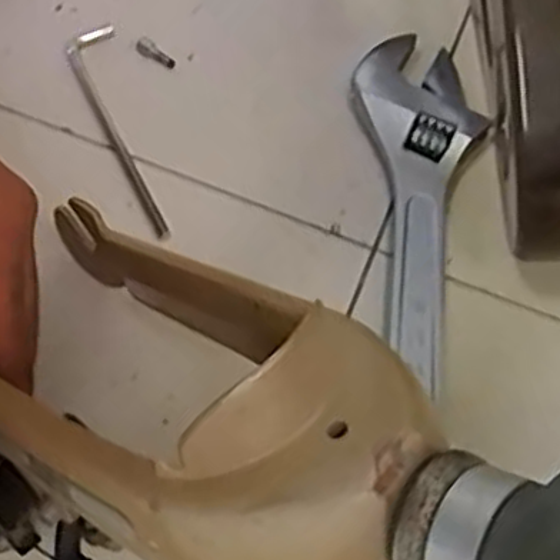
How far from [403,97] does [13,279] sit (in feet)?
0.757

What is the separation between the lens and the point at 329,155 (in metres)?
0.456

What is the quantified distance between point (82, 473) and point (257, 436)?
2.46 inches

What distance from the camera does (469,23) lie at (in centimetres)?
49.1

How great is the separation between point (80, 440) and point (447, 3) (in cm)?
34.7

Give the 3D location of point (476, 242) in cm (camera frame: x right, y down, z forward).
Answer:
(9.8, -1.9, 43.6)

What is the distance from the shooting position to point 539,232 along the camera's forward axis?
0.377 metres

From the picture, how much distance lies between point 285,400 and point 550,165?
0.573 ft

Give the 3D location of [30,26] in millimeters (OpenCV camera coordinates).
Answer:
(-142, -145, 485)

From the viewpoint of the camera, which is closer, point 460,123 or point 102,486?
point 102,486

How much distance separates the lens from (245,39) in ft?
1.587

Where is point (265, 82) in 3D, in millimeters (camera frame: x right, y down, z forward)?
(-8, -110, 476)

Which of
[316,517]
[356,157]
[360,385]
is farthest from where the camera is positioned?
[356,157]

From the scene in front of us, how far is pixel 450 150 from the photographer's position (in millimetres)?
442

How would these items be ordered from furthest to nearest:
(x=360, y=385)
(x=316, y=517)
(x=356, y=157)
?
(x=356, y=157) → (x=360, y=385) → (x=316, y=517)

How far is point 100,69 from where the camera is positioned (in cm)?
46.7

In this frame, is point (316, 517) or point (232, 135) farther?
point (232, 135)

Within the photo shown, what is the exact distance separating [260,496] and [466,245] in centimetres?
23.8

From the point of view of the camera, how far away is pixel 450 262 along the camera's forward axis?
431mm

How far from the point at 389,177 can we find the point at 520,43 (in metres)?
0.103

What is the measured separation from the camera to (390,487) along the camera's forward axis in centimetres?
22.8

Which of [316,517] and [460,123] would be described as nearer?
[316,517]

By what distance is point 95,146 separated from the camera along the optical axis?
45.1 centimetres
